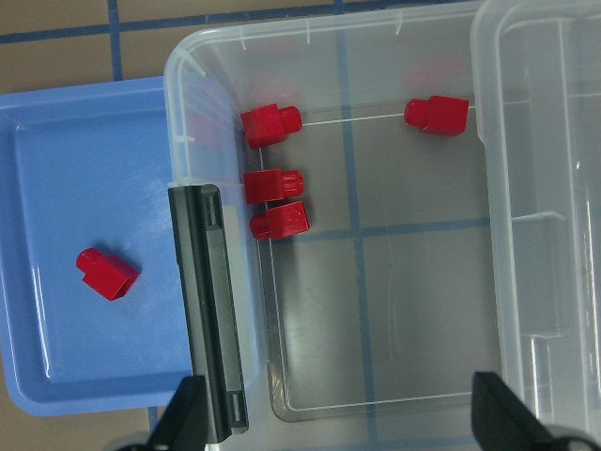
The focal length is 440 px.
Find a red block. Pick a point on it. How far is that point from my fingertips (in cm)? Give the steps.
Where the fingertips would meet: at (336, 383), depth ≈ 16.0 cm
Red block: at (109, 274), depth ≈ 44.2 cm
Ahead = object depth - fingertip depth = 44.2 - 16.0 = 28.2 cm
Right of the fingertips ≈ -20.9 cm
Down from the fingertips ≈ -0.9 cm
Distance = √(ahead² + right² + down²) = √(28.2² + (-20.9)² + (-0.9)²) = 35.1 cm
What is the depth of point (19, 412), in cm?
47.7
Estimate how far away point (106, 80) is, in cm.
46.2
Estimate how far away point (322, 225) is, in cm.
46.3
